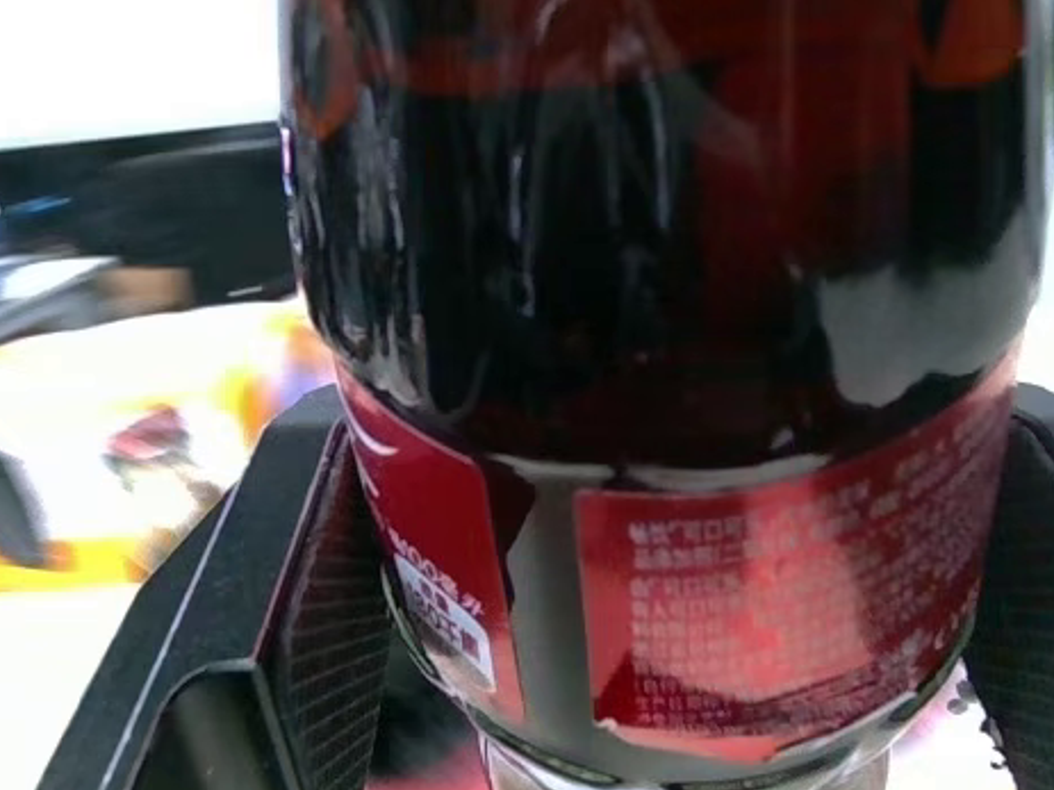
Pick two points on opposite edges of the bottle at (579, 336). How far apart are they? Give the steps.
Actual span ~ 4.3 cm
Edge pixels: (324, 336), (1018, 336)
Apparent span = 1018 - 324 = 694 px
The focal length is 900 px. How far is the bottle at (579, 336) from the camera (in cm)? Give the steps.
Depth = focal length * actual span / apparent span = 900 * 4.3 / 694 = 5.6 cm
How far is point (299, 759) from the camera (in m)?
0.062
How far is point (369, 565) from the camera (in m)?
0.069
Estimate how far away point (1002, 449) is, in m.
0.063
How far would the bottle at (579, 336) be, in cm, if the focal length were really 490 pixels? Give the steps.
Depth = focal length * actual span / apparent span = 490 * 4.3 / 694 = 3.0 cm
